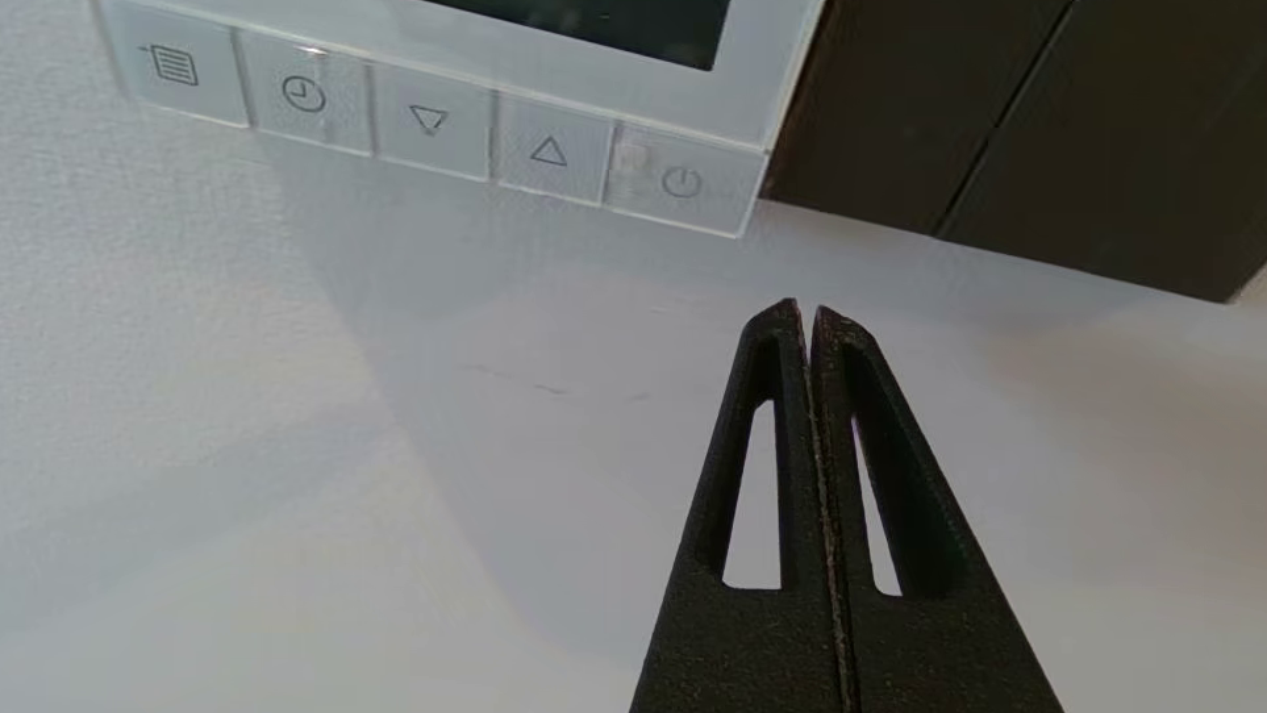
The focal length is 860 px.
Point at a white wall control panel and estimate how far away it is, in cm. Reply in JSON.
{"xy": [472, 73], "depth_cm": 10.7}
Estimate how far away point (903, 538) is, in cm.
9.9
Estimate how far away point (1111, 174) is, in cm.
12.4
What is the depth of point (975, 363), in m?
0.169
